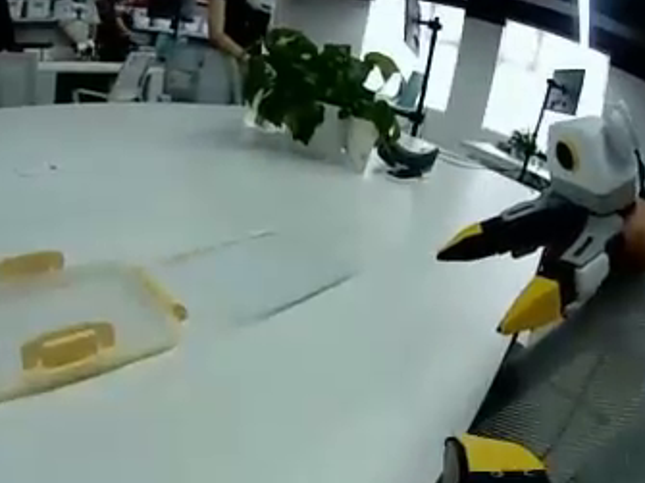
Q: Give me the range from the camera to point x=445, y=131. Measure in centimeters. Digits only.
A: 561.3
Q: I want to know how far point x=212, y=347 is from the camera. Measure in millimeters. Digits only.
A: 271
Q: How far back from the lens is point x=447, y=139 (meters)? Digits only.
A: 5.623
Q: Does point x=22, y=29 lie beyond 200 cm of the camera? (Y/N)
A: Y
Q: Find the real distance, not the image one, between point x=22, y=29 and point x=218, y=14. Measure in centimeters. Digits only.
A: 394.1
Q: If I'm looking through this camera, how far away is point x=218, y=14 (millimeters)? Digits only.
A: 1514
